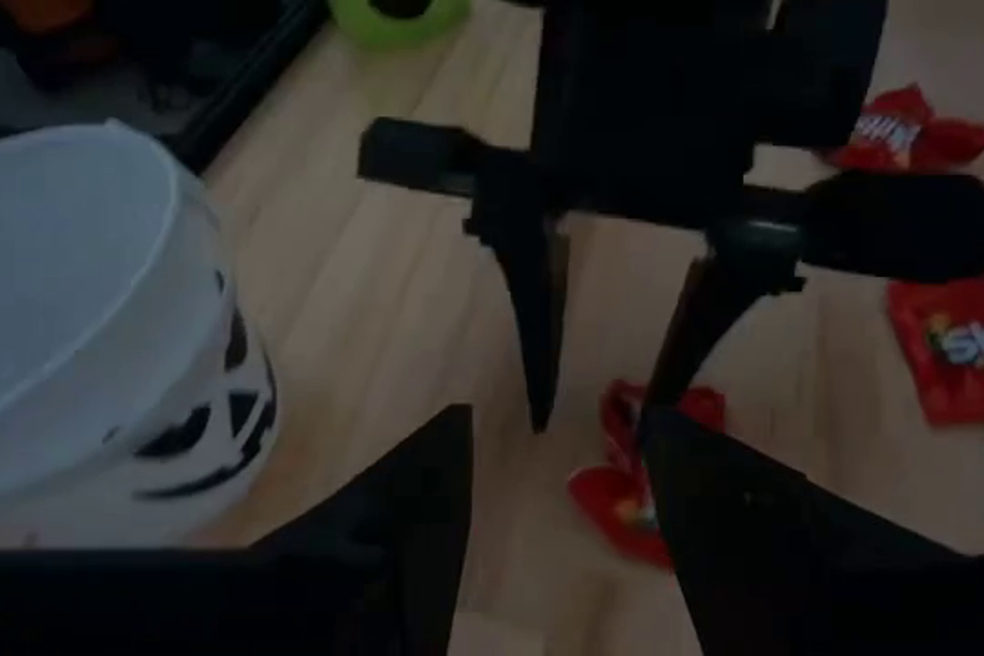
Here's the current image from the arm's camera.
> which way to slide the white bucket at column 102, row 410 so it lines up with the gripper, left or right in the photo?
right
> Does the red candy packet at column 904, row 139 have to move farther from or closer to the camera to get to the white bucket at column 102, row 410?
closer
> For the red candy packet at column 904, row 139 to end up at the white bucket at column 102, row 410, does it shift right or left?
left
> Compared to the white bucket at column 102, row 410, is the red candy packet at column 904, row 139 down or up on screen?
up
